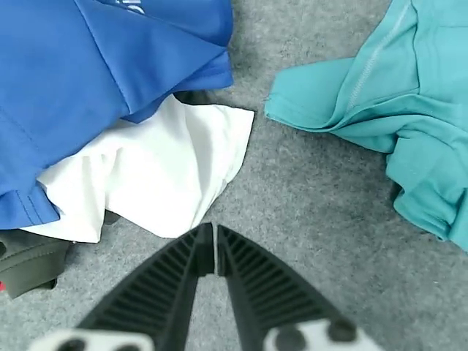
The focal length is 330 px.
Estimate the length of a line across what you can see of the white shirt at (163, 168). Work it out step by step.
True size ≈ 17.5 cm
Edge pixels: (61, 238), (249, 111)
Size in pixels = √((249 − 61)² + (238 − 111)²) = 227 px
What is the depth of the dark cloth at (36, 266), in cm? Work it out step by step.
True size ≈ 3.6 cm
Edge pixels: (36, 235), (36, 288)
Size in pixels = 288 − 235 = 53 px
Depth = focal length × true size ÷ size in pixels = 330 × 3.6 ÷ 53 = 22.4 cm
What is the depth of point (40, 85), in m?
0.17
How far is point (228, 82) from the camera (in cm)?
22.4
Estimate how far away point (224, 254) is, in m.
0.12
